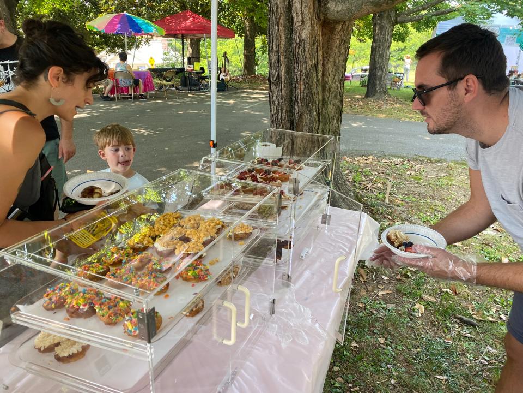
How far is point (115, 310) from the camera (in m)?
1.127
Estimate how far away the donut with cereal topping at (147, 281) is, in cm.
122.6
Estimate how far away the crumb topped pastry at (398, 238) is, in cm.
177.1
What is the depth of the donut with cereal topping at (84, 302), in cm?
119.3
